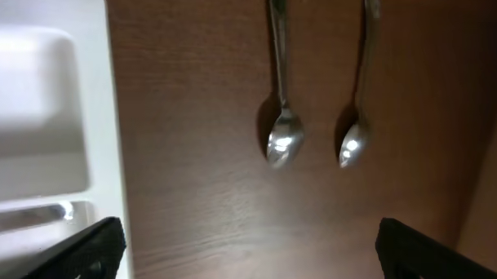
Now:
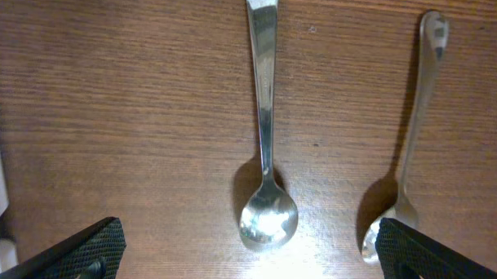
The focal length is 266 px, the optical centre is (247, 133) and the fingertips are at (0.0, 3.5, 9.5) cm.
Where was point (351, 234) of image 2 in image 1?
[331, 148]
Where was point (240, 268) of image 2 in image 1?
[262, 183]
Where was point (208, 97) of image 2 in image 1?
[240, 51]
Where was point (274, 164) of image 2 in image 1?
[284, 99]
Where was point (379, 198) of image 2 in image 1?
[346, 119]
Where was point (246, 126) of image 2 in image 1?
[266, 72]
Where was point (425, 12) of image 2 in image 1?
out of view
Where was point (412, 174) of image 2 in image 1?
[364, 100]
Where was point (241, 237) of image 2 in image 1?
[266, 158]
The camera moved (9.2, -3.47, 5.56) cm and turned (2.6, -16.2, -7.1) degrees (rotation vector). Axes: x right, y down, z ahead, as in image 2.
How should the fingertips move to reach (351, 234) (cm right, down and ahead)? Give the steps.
Match in image 1: (331, 148)
Lens distortion: small
Corrected for the turn = (331, 148) rotated by (-2.6, 16.2, 7.1) degrees = (421, 180)
Parallax in x = 421 - 351 = 70 px
Pixels from centre = 421 - 247 = 174 px
Depth = (focal length * move right - pixels from centre * move ahead) / parallax = (266 * 9.2 - 174 * 5.56) / 70 = (2447.2 - 967.44) / 70 = 1479.76 / 70 = 21.1 cm
Right of the camera = (x - centre x) * depth / focal length = (351 - 247) * 21.1 / 266 = 8.2 cm
Down from the camera = (y - centre y) * depth / focal length = (234 - 133) * 21.1 / 266 = 8.0 cm
Offset = (right, down, depth) - fingertips = (8.2, 8.0, 21.1) - (0.0, 3.5, 9.5) = (8.2, 4.5, 11.6) cm
Between the fingers? no
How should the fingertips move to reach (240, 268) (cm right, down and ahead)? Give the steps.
Match in image 1: (262, 183)
Lens distortion: small
Corrected for the turn = (262, 183) rotated by (-2.6, 16.2, 7.1) degrees = (333, 205)
Parallax in x = 333 - 240 = 93 px
Pixels from centre = 333 - 247 = 86 px
Depth = (focal length * move right - pixels from centre * move ahead) / parallax = (266 * 9.2 - 86 * 5.56) / 93 = (2447.2 - 478.16) / 93 = 1969.04 / 93 = 21.2 cm
Right of the camera = (x - centre x) * depth / focal length = (240 - 247) * 21.2 / 266 = -0.6 cm
Down from the camera = (y - centre y) * depth / focal length = (268 - 133) * 21.2 / 266 = 10.8 cm
Offset = (right, down, depth) - fingertips = (-0.6, 10.8, 21.2) - (0.0, 3.5, 9.5) = (-0.6, 7.3, 11.7) cm
Between the fingers? no
